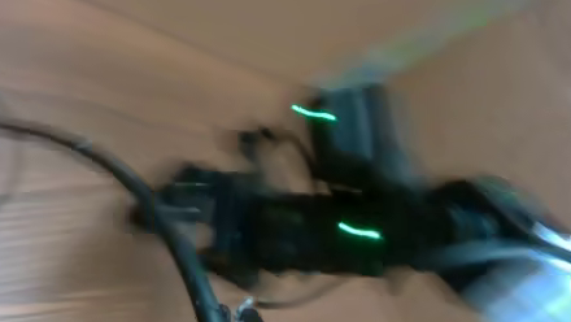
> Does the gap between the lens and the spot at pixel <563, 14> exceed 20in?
Yes
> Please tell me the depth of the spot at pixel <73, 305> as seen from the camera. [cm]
37.0
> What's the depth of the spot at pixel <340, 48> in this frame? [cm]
85.5
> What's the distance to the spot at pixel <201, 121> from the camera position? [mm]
622
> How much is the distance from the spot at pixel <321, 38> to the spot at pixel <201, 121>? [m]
0.309
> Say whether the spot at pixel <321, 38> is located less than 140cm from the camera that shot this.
Yes
